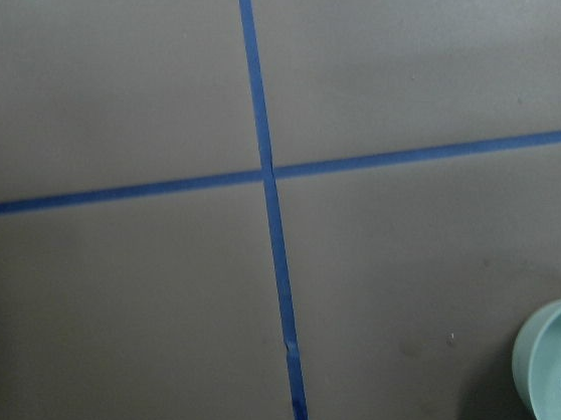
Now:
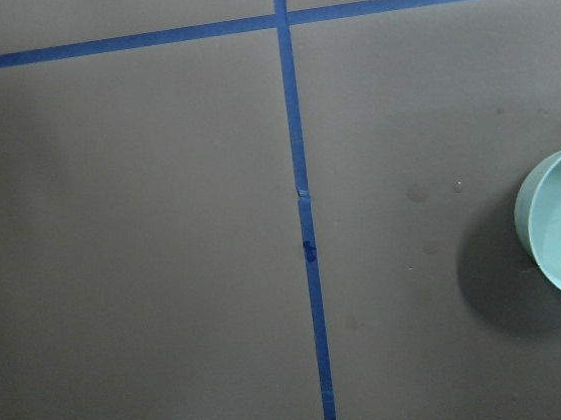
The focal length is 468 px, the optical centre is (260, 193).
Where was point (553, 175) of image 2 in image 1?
[546, 328]
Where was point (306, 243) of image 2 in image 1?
[295, 402]
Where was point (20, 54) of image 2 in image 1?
[9, 205]
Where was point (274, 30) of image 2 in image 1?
[261, 184]
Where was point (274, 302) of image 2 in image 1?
out of view
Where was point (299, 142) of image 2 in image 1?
[286, 293]
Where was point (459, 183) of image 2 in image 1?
[452, 337]
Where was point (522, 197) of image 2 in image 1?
[517, 353]
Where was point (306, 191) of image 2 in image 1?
[294, 345]
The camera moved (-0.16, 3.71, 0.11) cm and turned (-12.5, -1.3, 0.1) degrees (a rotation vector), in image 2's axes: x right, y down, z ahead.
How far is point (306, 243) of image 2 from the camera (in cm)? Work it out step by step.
Same point in image 1: (295, 402)
Lens distortion: small
With the camera's turn undone = (295, 402) rotated by (12.5, 1.3, -0.1) degrees = (303, 289)
Parallax in y = 289 - 243 = 46 px
Pixels from centre = 289 - 193 = 96 px
Depth = (focal length * move down - pixels from centre * move ahead) / parallax = (468 * 3.71 - 96 * 0.11) / 46 = (1736.28 - 10.56) / 46 = 1725.72 / 46 = 37.5 cm
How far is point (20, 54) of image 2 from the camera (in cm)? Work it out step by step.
Same point in image 1: (9, 205)
Lens distortion: small
With the camera's turn undone = (9, 205) rotated by (12.5, 1.3, -0.1) degrees = (18, 103)
Parallax in y = 103 - 54 = 49 px
Pixels from centre = 103 - 193 = -90 px
Depth = (focal length * move down - pixels from centre * move ahead) / parallax = (468 * 3.71 - (-90) * 0.11) / 49 = (1736.28 - (-9.9)) / 49 = 1746.18 / 49 = 35.6 cm
